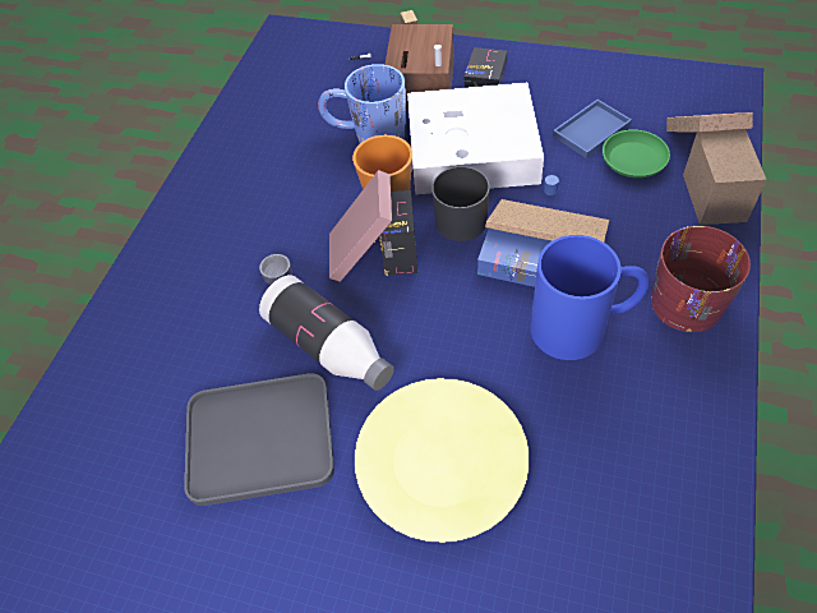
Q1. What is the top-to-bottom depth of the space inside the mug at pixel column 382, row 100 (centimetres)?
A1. ~8.1 cm

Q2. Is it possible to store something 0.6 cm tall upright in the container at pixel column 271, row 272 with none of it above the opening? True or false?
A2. true

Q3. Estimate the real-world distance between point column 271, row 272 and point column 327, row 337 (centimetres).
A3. ~15.7 cm

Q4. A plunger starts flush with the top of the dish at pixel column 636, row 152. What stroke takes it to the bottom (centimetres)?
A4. ~1.2 cm

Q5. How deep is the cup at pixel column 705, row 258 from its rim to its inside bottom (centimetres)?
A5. ~7.4 cm

